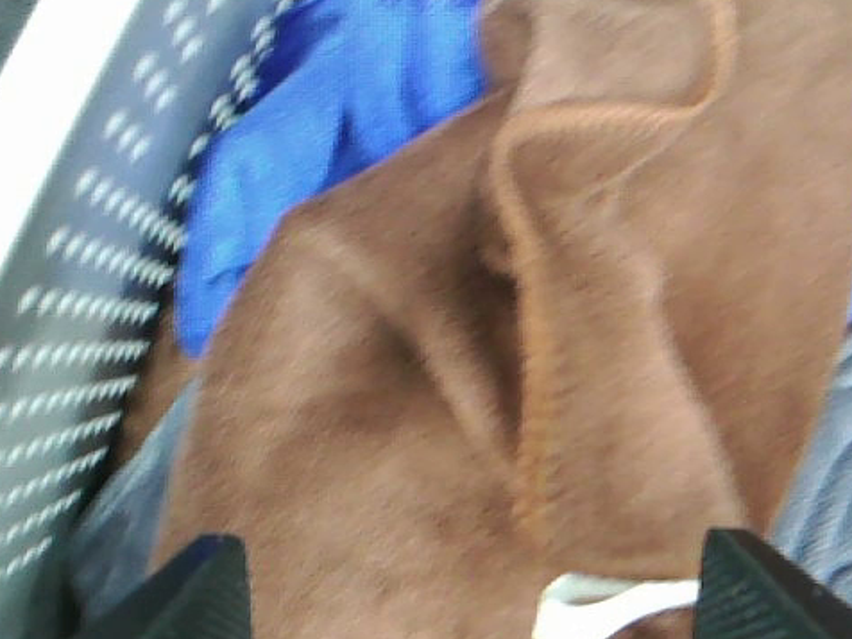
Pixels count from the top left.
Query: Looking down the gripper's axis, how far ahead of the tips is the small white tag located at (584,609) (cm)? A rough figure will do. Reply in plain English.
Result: Projected onto the approach axis, the distance from the fingertips to the small white tag located at (584,609) comes to 4 cm.
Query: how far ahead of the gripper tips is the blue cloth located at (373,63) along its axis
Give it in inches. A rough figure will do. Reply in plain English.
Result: Looking down the gripper's axis, the fingertips are behind the blue cloth located at (373,63) by 5 in.
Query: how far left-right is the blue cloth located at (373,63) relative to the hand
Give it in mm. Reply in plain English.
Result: To be in line with the blue cloth located at (373,63), the fingertips should slide 21 mm left.
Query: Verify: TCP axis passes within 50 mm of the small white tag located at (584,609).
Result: yes
